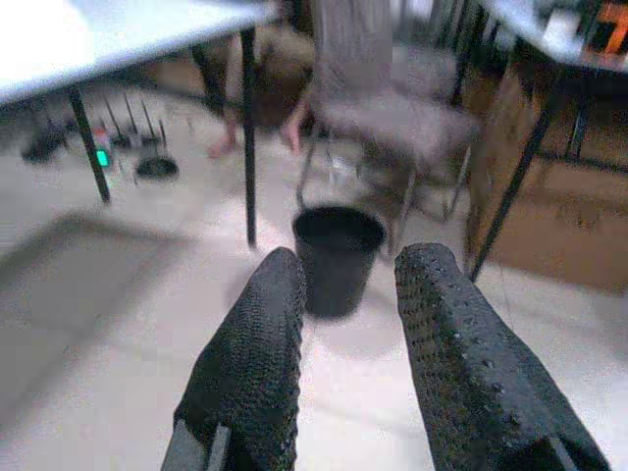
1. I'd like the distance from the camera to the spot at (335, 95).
Maybe 120.8 centimetres.
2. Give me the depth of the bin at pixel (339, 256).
89.5 centimetres.
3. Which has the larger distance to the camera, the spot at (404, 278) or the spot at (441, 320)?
I think the spot at (404, 278).
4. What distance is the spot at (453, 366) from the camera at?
Depth: 6.1 centimetres.
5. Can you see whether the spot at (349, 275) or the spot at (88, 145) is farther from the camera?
The spot at (88, 145) is further away.
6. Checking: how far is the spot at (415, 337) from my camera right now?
Estimated at 7.9 centimetres.
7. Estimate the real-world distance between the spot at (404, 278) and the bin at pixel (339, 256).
Looks like 80.4 centimetres.
